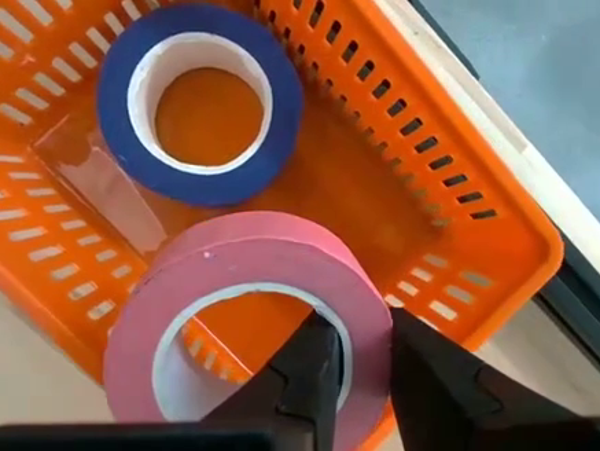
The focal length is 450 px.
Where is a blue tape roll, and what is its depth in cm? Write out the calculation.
Location: (188, 36)
Opposite edges: (102, 71), (295, 135)
Span in pixels = √((295 − 102)² + (135 − 71)²) = 203 px
Real span ≈ 6.1 cm
Distance from the camera = focal length × real span / span in pixels = 450 × 6.1 / 203 = 13.5 cm
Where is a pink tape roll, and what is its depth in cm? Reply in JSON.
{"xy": [253, 252], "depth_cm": 8.8}
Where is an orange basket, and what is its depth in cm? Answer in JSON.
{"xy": [396, 176], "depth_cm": 17.0}
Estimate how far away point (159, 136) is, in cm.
15.9
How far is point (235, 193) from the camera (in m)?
0.141
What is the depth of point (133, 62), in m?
0.134
